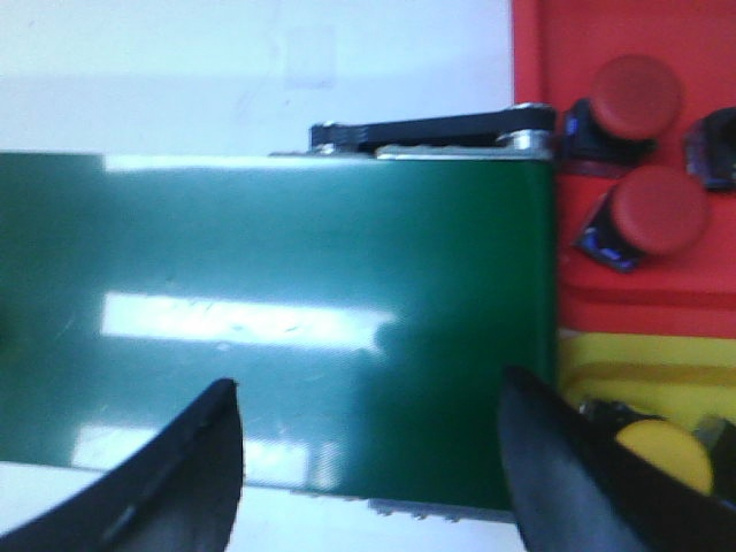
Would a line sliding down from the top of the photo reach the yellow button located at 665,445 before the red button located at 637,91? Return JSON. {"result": "no"}
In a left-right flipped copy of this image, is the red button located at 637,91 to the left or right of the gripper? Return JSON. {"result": "left"}
